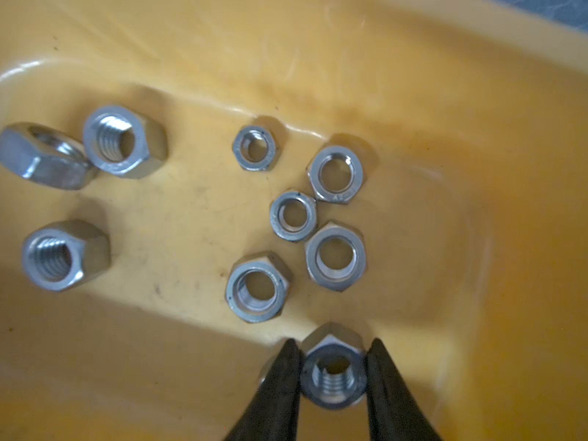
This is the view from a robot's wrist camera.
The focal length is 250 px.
(1) Which is nearer the gripper, the small silver hexagonal metal nut @ <332, 375> or the hex nut @ <129, 158>?
Solution: Go with the small silver hexagonal metal nut.
